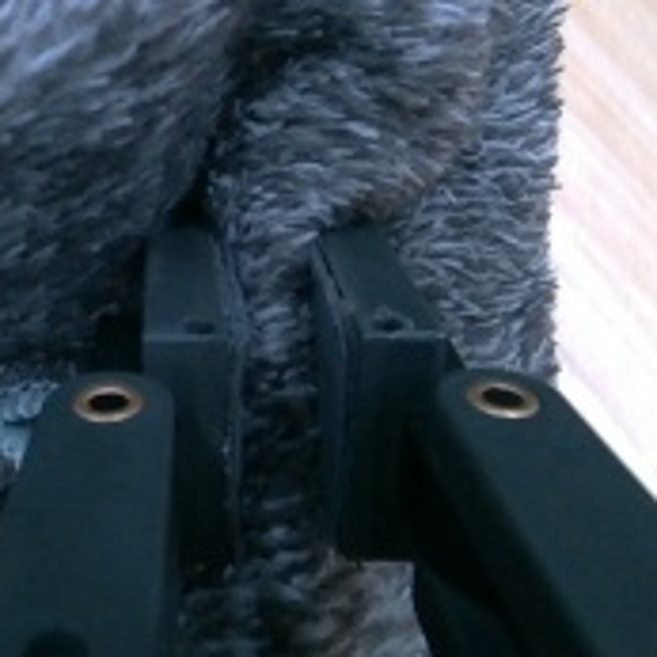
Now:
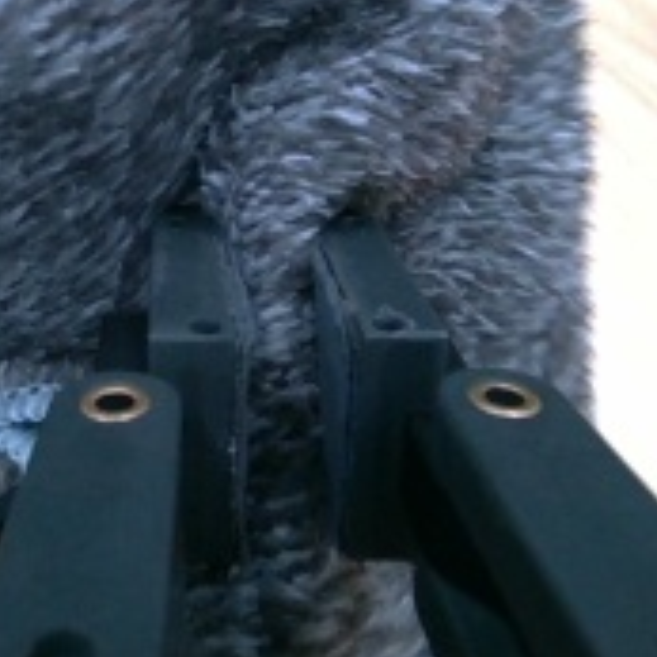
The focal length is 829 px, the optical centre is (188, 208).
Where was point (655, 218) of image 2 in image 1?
[633, 114]
